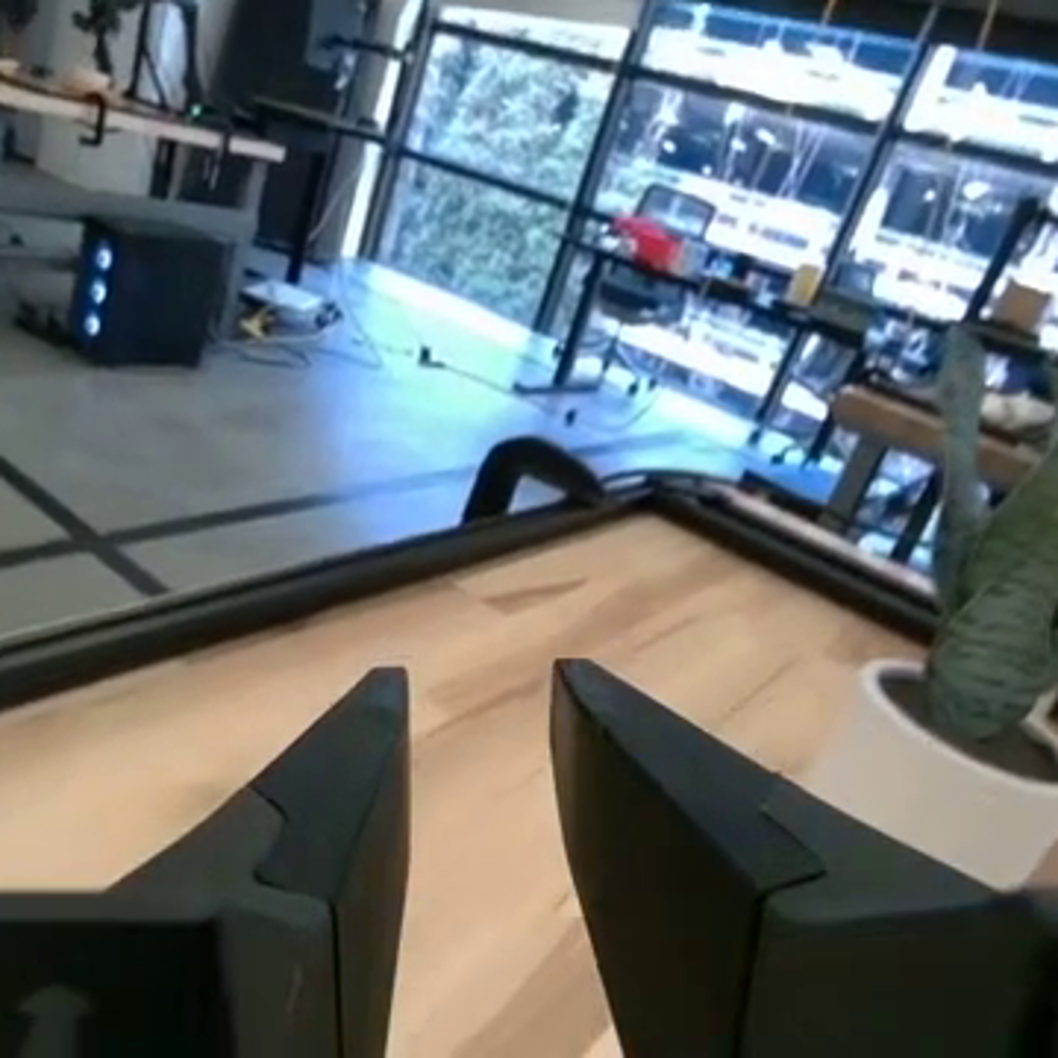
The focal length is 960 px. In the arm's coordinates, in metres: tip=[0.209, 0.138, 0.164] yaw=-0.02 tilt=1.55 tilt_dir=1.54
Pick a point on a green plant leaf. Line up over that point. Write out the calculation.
Green plant leaf: at (988, 656)
Going straight down, the gripper lands: below the picture
Error right in the picture ≈ 0.255 m
Error up in the picture ≈ 0.240 m
Picture right, in the arm's axes = (cos(yaw), sin(yaw)) = (cos(-0.02), sin(-0.02)) = (1.000, -0.020)
Picture up, in the arm's axes = (-sin(yaw), cos(yaw)) = (0.020, 1.000)
Move = error right × picture right + error up × picture up = 0.255 × (1.000, -0.020) + 0.240 × (0.020, 1.000) = (0.260, 0.235) m
New position = tip + move = (0.209, 0.138) + (0.260, 0.235) = (0.469, 0.373) m
Distance to move = √(0.260² + 0.235²) = 0.350 m
Lined up already (within 0.02 m)? 0.350 ≥ 0.02, so no
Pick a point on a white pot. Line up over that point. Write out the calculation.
White pot: at (983, 818)
Going straight down, the gripper lands: below the picture
Error right in the picture ≈ 0.266 m
Error up in the picture ≈ 0.212 m
Picture right, in the arm's axes = (cos(yaw), sin(yaw)) = (cos(-0.02), sin(-0.02)) = (1.000, -0.020)
Picture up, in the arm's axes = (-sin(yaw), cos(yaw)) = (0.020, 1.000)
Move = error right × picture right + error up × picture up = 0.266 × (1.000, -0.020) + 0.212 × (0.020, 1.000) = (0.270, 0.207) m
New position = tip + move = (0.209, 0.138) + (0.270, 0.207) = (0.479, 0.345) m
Distance to move = √(0.270² + 0.207²) = 0.340 m
Lined up already (within 0.02 m)? 0.340 ≥ 0.02, so no
